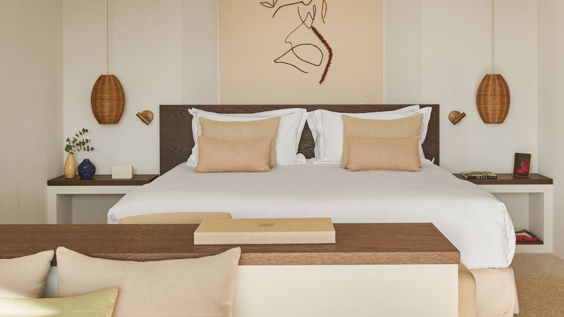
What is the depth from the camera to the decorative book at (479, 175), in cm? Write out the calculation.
Edge pixels: (461, 175), (496, 175)
Real span parallel to the image plane ≈ 26.6 cm
Apparent span = 496 − 461 = 35 px
Focal length ≈ 700 px
Distance = focal length × real span ÷ apparent span = 700 × 26.6 ÷ 35 = 532.0 cm
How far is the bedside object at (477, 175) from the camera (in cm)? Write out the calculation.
Edge pixels: (461, 175), (496, 175)
Real span parallel to the image plane ≈ 26.8 cm
Apparent span = 496 − 461 = 35 px
Distance = focal length × real span ÷ apparent span = 700 × 26.8 ÷ 35 = 536.0 cm
